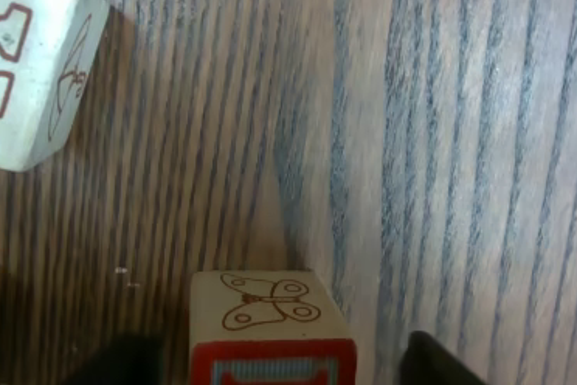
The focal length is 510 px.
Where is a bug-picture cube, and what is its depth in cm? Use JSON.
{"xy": [270, 340], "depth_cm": 8.6}
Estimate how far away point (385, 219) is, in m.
0.117
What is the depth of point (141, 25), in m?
0.102
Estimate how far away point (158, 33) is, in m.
0.103
